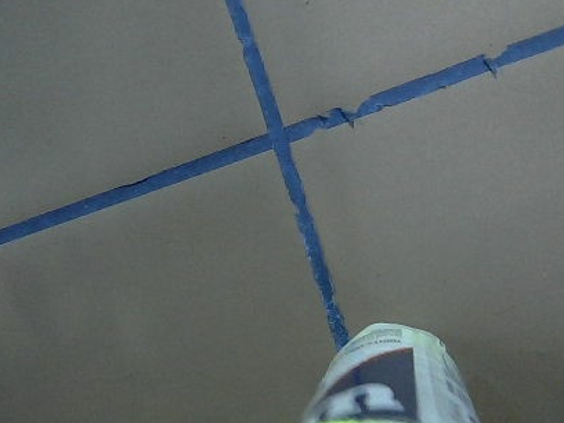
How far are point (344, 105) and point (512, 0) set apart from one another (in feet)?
0.353

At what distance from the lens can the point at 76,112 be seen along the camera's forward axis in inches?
16.41

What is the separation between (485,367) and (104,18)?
317mm

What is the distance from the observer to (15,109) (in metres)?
0.426

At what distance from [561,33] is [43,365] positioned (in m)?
0.380

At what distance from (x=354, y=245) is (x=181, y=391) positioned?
0.482 feet

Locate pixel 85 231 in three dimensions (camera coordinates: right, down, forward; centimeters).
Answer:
(-12.9, 1.3, 41.8)

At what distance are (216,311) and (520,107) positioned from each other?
21.7cm

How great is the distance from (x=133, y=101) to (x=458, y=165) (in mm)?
204

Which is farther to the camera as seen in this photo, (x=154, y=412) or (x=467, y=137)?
(x=154, y=412)

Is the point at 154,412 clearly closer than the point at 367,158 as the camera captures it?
No

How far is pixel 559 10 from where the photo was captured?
358mm

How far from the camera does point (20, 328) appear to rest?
42.9 cm

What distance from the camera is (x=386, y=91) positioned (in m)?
0.377

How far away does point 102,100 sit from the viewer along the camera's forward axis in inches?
16.26

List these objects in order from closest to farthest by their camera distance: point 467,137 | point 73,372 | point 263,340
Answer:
1. point 467,137
2. point 263,340
3. point 73,372

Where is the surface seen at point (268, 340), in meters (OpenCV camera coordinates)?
(-0.008, 0.081, 0.393)

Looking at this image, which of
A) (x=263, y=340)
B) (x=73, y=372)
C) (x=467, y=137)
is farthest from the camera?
(x=73, y=372)

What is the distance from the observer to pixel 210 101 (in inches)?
15.69

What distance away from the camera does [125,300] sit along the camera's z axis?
41.3 cm

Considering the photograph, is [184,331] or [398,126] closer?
[398,126]

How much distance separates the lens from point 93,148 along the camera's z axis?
0.415 metres

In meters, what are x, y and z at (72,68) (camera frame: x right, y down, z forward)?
(-0.134, -0.092, 0.417)
